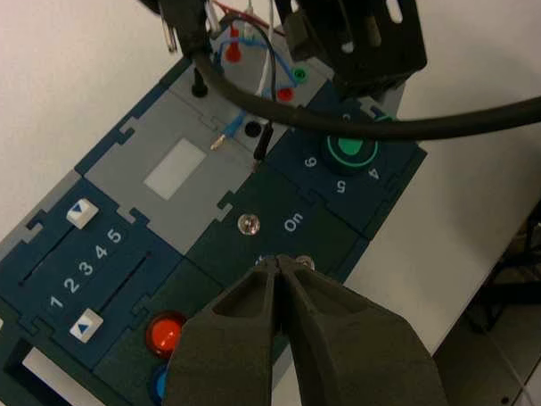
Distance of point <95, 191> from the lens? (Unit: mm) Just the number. 285
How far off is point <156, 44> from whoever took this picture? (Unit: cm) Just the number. 41.9
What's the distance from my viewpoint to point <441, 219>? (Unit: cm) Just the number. 42.3
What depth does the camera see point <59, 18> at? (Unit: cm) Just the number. 40.8
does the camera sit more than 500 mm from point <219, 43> no
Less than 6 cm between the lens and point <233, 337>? no
